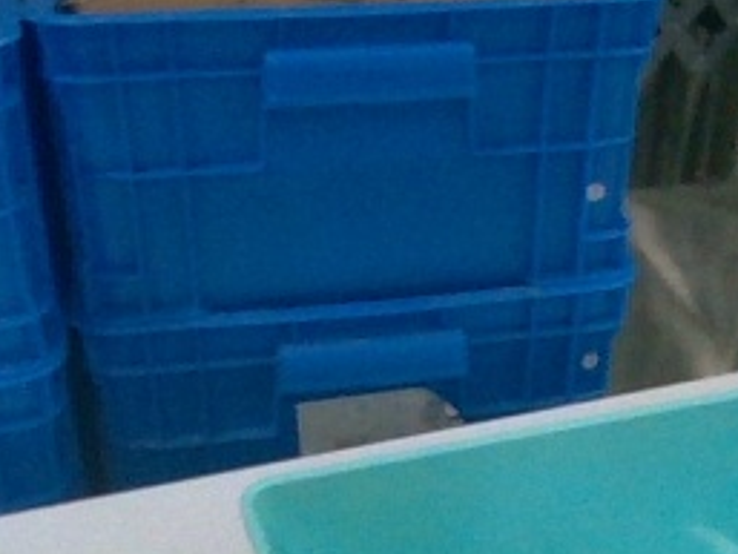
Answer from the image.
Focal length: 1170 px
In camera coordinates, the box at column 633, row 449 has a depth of 42.7 centimetres.
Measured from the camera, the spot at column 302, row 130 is 59.8 centimetres away.
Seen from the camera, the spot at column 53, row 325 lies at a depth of 58.8 centimetres.
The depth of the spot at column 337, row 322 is 63.9 centimetres.
